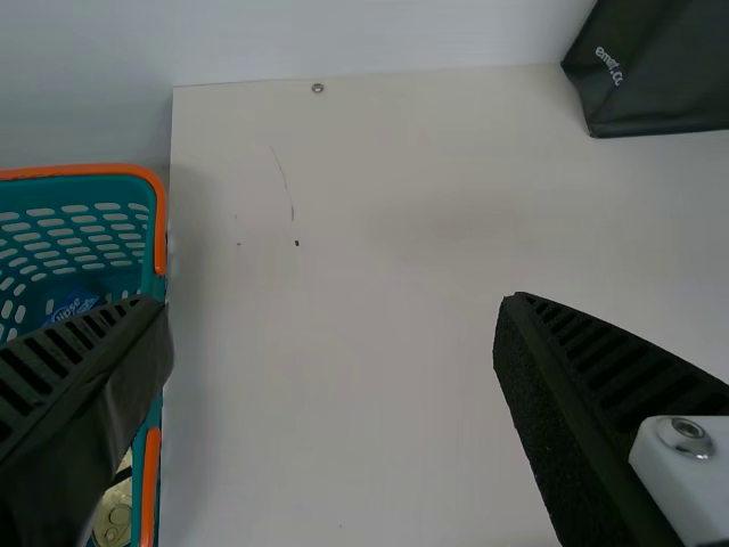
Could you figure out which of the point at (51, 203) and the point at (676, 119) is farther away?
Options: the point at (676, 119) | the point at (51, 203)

the point at (676, 119)

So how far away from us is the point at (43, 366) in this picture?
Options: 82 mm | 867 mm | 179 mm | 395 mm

82 mm

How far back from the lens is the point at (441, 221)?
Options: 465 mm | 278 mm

465 mm

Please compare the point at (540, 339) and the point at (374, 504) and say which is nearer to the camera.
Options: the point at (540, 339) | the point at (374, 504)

the point at (540, 339)

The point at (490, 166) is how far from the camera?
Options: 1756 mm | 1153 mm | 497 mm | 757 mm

497 mm

